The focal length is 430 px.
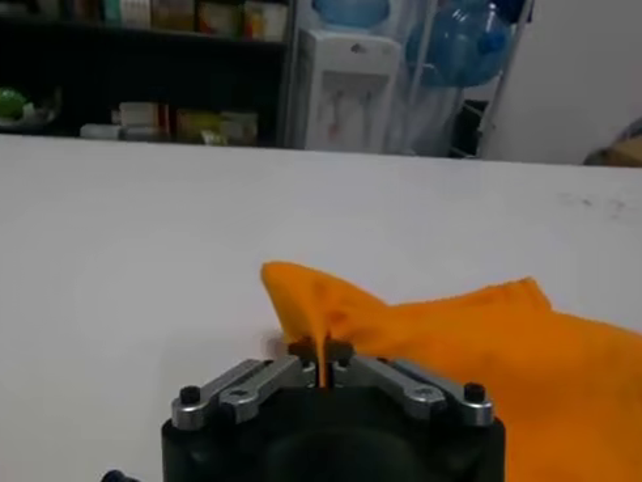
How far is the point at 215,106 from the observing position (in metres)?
1.743

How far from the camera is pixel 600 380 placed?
0.289 metres

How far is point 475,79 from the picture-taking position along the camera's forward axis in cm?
153.1

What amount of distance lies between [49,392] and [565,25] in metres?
2.348

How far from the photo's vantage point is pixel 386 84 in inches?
59.34

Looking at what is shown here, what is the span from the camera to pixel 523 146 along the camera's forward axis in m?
2.217

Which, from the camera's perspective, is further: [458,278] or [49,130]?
[49,130]

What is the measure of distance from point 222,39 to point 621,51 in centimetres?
185.6

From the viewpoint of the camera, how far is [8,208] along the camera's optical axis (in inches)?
15.79

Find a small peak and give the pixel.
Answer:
(301, 295)

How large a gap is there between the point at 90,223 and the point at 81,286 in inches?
3.91

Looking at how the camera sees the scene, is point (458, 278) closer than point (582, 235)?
Yes

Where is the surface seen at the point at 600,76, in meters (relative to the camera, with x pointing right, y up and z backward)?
(1.330, 0.781, -2.111)

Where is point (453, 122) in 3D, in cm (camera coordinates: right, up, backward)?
(61.0, 54.9, -203.1)

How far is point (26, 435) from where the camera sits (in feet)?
0.710

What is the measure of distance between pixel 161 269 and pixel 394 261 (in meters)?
0.217

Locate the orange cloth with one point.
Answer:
(321, 345)

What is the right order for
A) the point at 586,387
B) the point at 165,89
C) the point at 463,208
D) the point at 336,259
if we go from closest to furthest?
the point at 586,387, the point at 336,259, the point at 463,208, the point at 165,89

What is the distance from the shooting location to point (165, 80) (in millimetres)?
1652
